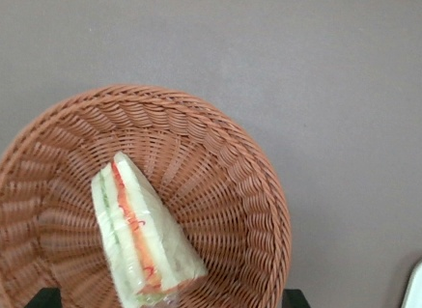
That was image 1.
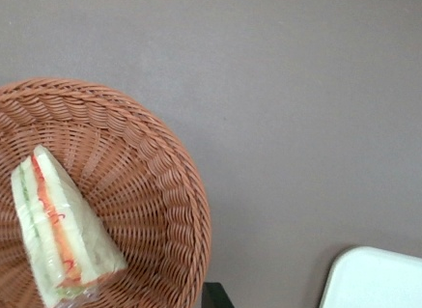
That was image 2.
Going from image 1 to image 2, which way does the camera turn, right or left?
Right
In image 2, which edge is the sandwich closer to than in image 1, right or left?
Left
